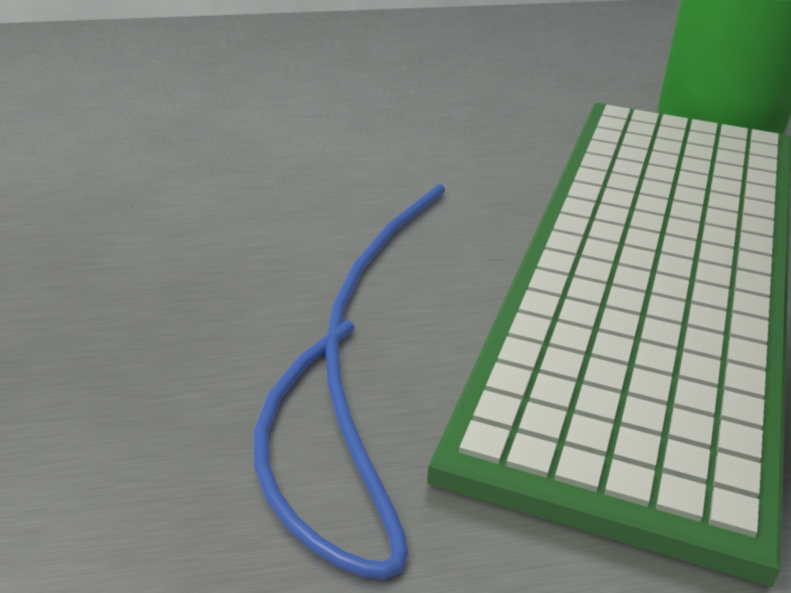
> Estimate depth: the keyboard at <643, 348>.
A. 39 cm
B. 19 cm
A. 39 cm
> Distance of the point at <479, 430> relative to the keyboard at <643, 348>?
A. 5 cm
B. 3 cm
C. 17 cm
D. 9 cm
D. 9 cm
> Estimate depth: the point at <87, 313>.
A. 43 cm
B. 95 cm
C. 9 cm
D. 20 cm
A. 43 cm
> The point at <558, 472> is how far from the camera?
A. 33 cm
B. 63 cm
A. 33 cm
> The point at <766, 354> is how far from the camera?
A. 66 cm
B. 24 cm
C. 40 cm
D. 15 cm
C. 40 cm
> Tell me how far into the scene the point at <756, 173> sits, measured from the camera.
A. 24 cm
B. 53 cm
B. 53 cm
